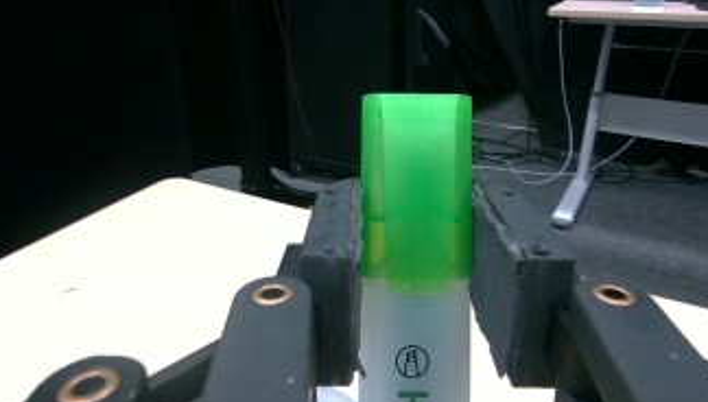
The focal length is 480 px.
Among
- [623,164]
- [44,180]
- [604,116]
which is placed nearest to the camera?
[44,180]

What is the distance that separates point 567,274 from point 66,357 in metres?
0.407

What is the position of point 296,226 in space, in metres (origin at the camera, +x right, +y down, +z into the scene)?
(-0.063, 0.027, 0.530)

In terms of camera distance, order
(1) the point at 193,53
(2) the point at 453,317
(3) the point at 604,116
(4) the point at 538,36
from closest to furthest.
(2) the point at 453,317 → (1) the point at 193,53 → (3) the point at 604,116 → (4) the point at 538,36

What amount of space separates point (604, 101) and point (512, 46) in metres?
0.447

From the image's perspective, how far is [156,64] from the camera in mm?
1454

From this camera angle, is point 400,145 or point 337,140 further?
point 337,140

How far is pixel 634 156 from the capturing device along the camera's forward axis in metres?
2.021

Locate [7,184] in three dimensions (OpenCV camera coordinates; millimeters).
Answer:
(-785, -38, 1107)

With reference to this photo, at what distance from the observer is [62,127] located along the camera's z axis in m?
1.206

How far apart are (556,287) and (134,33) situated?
5.015ft

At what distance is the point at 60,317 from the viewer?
414mm

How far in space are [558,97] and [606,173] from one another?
1.346 feet

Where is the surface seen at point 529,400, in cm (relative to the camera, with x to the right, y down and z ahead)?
(11.8, 13.4, 31.6)

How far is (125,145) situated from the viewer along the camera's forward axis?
1.402m

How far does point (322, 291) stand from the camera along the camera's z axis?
0.073 meters

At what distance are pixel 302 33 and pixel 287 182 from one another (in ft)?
2.011

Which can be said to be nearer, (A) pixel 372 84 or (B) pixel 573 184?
(A) pixel 372 84

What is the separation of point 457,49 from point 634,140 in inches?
34.11

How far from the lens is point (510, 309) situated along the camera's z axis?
0.073 m

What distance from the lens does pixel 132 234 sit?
1.739ft

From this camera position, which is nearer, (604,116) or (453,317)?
(453,317)

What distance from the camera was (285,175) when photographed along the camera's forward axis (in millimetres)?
2066
